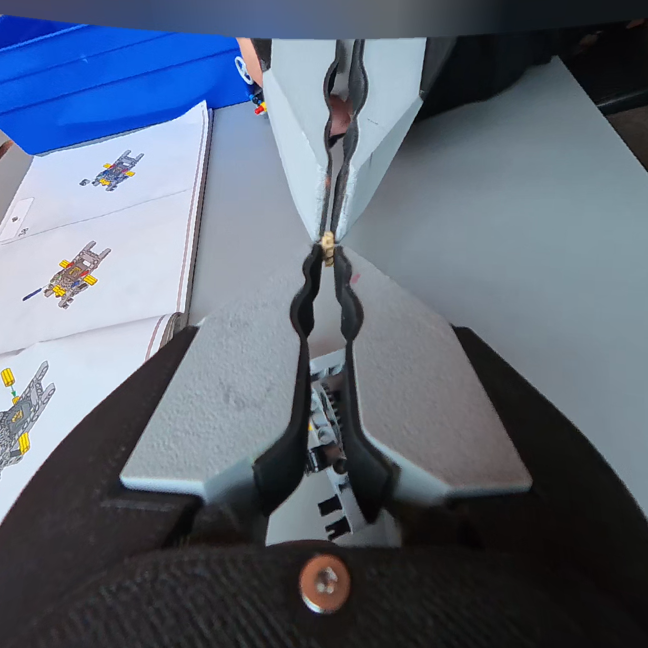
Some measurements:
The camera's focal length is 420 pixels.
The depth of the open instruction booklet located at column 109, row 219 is 34 centimeters.
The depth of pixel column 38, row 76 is 38 centimeters.
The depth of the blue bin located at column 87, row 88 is 39 centimeters.
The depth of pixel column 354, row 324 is 10 centimeters.
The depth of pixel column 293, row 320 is 10 centimeters.
